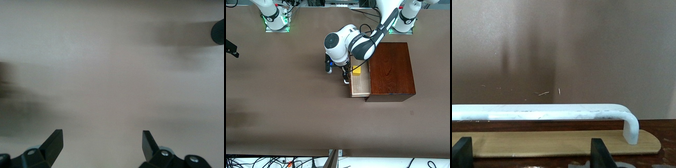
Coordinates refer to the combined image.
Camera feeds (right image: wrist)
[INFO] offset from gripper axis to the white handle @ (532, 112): right by 0.1 cm, then up by 2.8 cm
